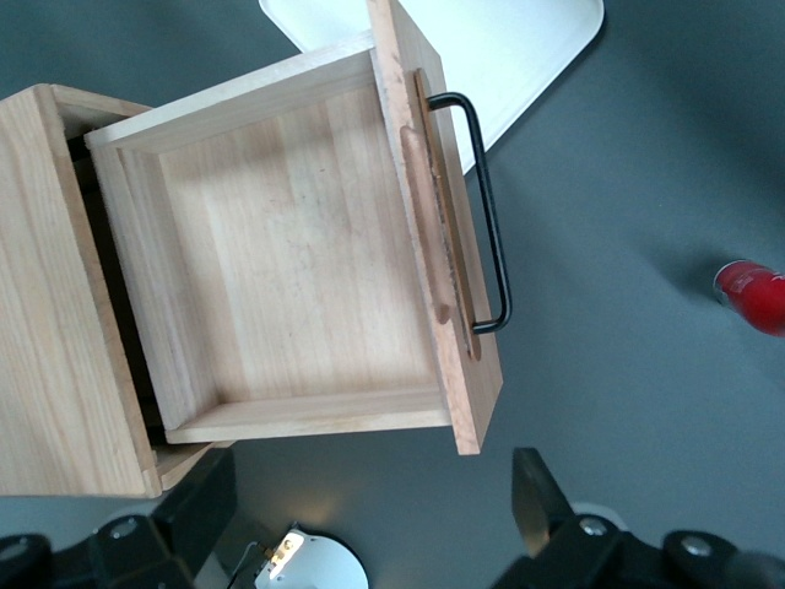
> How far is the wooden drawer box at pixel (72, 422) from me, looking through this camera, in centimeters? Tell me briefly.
Depth: 40.6 centimeters.
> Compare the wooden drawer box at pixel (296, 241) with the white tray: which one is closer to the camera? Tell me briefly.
the wooden drawer box
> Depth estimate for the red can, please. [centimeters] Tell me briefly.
It's roughly 41.1 centimeters from the lens.
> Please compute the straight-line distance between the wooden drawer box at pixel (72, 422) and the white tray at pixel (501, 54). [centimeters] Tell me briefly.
They're about 57.6 centimeters apart.
